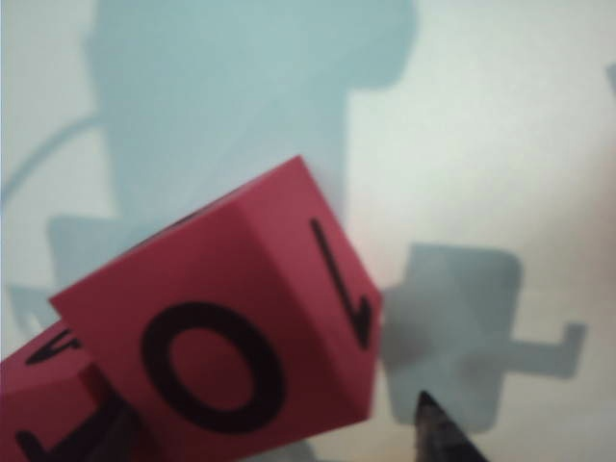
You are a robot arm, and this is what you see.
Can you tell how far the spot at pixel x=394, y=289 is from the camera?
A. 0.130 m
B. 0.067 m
A
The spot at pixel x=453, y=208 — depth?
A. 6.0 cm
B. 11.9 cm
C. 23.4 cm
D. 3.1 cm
B
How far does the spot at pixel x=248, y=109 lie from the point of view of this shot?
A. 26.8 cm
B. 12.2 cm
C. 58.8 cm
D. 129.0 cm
B
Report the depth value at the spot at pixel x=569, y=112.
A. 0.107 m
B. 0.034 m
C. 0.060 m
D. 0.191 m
A
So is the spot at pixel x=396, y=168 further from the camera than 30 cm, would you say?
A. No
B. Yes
A
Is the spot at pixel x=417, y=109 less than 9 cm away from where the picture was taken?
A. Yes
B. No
B
